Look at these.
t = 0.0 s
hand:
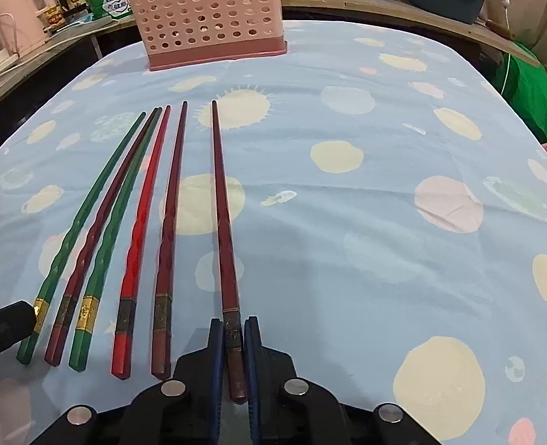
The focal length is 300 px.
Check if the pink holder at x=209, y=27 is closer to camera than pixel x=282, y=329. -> No.
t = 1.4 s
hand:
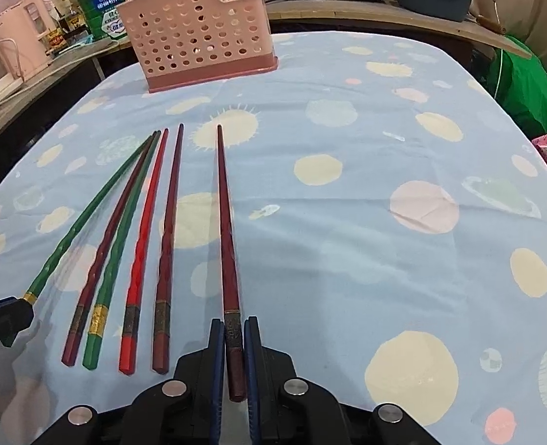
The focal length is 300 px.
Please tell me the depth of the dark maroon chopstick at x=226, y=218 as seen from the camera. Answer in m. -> Somewhere near 0.193 m.
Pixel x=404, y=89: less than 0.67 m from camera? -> Yes.
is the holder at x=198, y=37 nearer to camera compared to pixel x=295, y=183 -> No.
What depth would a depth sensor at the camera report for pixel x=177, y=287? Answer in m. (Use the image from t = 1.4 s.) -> 0.167 m, roughly.
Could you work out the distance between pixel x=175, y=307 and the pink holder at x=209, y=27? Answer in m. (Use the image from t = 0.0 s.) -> 0.335 m
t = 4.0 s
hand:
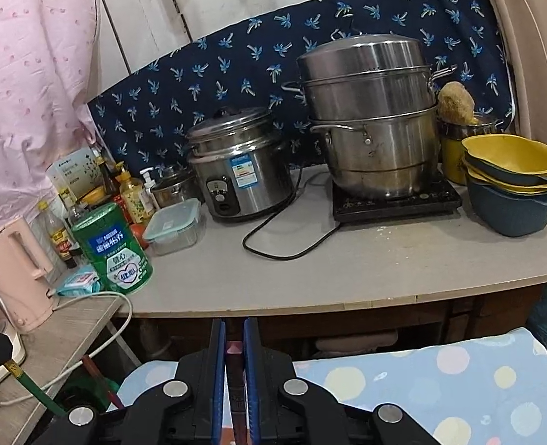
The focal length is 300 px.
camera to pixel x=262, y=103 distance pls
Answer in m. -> Estimated at 0.910 m.
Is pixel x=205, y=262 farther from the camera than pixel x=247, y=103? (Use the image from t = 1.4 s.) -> No.
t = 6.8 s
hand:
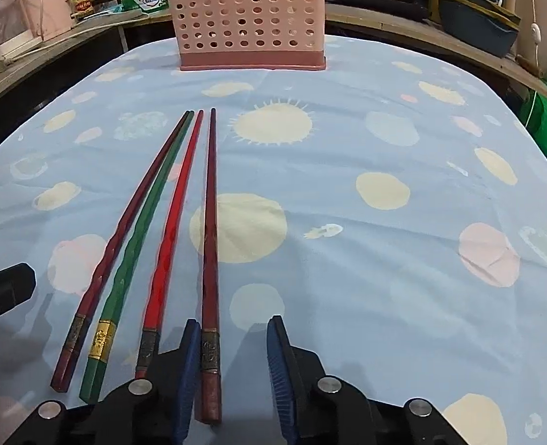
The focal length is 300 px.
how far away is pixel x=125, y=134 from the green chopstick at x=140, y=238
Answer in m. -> They're about 0.134 m apart.
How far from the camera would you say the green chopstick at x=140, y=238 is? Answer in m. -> It's 0.159 m away.
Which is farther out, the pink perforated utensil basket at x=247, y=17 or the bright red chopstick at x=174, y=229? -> The farther one is the pink perforated utensil basket.
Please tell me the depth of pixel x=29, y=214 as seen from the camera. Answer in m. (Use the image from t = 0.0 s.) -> It's 0.191 m away.
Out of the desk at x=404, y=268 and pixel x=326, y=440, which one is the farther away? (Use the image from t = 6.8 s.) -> The desk at x=404, y=268 lies farther out.
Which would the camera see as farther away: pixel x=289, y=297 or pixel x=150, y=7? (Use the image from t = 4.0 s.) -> That's pixel x=150, y=7.
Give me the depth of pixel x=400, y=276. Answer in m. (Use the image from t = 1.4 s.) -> Roughly 0.154 m from the viewpoint.
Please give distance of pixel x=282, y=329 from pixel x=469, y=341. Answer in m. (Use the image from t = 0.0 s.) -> Looks like 0.092 m.
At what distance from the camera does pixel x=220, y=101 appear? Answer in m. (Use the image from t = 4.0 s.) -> 0.925 m or so.
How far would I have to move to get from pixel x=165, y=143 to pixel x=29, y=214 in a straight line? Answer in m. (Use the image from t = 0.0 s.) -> Straight line: 0.131 m.
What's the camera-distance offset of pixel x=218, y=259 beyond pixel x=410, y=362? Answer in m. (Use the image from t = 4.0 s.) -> Pixel x=218, y=259 sits 0.313 m further back.
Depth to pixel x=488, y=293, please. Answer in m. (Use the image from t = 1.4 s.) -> Roughly 0.138 m from the viewpoint.
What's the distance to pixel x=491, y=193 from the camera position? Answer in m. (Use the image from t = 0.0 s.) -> The depth is 0.173 m.
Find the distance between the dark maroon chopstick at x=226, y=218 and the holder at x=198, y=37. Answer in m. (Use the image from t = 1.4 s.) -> The distance is about 0.279 m.
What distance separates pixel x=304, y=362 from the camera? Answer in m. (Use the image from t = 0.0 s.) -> The depth is 0.117 m.
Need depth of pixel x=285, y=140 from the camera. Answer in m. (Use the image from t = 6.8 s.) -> 0.222 m.
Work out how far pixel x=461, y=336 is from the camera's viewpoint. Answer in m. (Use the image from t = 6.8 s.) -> I'd estimate 0.120 m.
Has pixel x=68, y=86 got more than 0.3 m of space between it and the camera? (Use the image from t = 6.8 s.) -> Yes.
